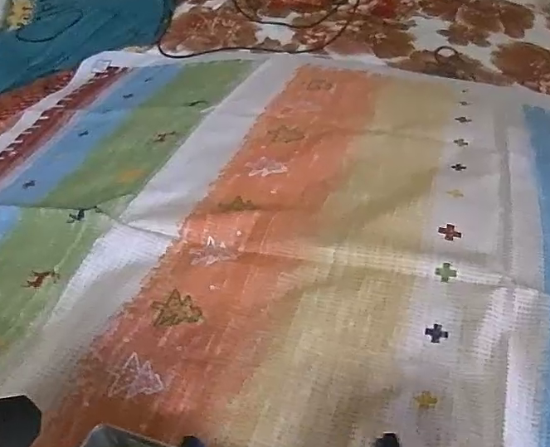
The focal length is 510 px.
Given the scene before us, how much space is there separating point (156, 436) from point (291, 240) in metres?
0.199

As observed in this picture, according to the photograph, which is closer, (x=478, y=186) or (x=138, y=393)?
(x=138, y=393)

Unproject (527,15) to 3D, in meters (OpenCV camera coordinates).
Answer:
(0.443, -0.403, 0.799)

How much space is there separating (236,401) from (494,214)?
286mm

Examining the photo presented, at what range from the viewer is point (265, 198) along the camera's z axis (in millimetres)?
481

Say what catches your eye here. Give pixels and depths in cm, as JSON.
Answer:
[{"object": "striped cloth", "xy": [548, 286], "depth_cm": 36.4}, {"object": "floral bedspread", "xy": [465, 12], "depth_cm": 83.4}]

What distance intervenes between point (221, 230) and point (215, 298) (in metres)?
0.080

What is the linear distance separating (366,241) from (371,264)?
27 mm

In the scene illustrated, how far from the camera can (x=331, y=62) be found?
2.430 feet

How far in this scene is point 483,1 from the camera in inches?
33.04

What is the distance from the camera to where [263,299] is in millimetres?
381

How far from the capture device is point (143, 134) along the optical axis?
0.607 metres

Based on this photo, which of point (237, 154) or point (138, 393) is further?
point (237, 154)

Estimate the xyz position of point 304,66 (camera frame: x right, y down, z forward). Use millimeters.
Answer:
(41, -232, 728)

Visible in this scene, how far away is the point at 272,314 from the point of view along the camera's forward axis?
1.209 feet

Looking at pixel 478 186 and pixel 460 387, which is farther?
pixel 478 186

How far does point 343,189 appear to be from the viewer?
1.578ft

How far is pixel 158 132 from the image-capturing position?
60.5 centimetres
